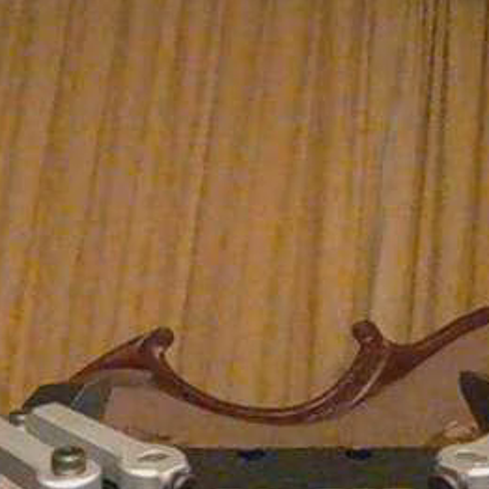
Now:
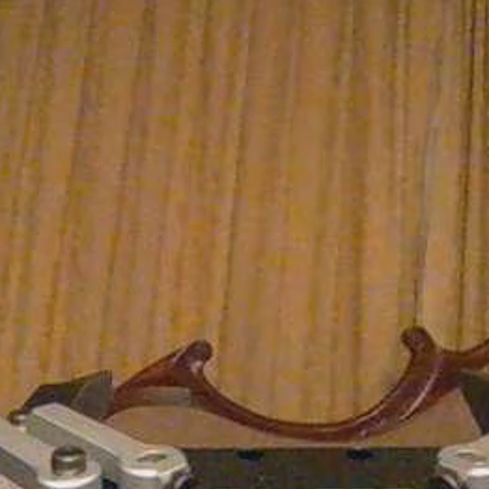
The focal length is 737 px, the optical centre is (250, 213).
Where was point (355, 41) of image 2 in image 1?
[321, 48]
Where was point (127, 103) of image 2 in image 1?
[101, 97]
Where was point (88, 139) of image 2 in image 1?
[62, 130]
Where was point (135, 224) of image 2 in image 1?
[104, 214]
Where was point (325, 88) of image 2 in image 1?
[291, 91]
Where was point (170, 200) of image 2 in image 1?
[139, 192]
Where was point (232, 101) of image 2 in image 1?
[201, 100]
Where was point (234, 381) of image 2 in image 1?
[193, 367]
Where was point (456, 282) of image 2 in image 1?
[407, 280]
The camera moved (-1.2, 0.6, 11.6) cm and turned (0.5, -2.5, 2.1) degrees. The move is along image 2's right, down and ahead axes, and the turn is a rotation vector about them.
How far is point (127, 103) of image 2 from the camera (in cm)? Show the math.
Match in image 1: (101, 97)
Lens distortion: small
Corrected for the turn = (101, 97) rotated by (-0.5, 2.5, -2.1) degrees = (130, 109)
Disparity in y = 109 - 103 = 6 px, too small to triangulate
Depth by eye ≈ 240.0 cm
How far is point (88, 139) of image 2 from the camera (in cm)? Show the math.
Match in image 1: (62, 130)
Lens distortion: small
Corrected for the turn = (62, 130) rotated by (-0.5, 2.5, -2.1) degrees = (93, 144)
Disparity in x = 93 - 88 = 5 px, too small to triangulate
Depth by eye ≈ 238.2 cm
